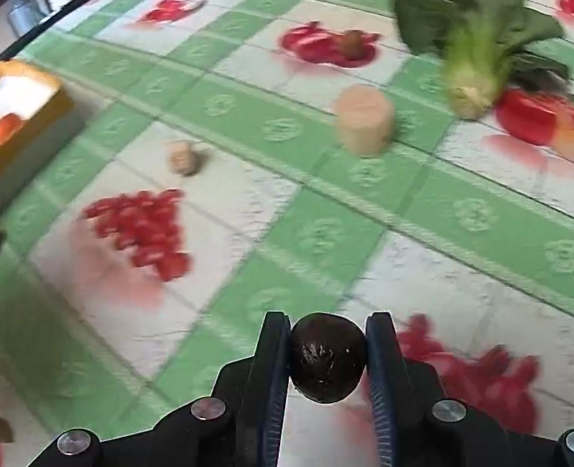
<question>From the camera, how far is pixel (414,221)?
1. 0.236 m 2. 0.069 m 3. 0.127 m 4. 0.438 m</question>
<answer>1</answer>
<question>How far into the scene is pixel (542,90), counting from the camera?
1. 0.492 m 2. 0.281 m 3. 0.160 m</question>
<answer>2</answer>
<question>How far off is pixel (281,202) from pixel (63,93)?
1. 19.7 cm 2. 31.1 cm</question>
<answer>1</answer>
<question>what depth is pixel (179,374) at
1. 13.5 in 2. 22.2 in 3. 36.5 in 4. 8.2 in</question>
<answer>4</answer>
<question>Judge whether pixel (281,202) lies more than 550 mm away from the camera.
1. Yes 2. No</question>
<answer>2</answer>
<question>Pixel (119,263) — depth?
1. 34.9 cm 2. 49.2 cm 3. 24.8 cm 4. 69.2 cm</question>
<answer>3</answer>
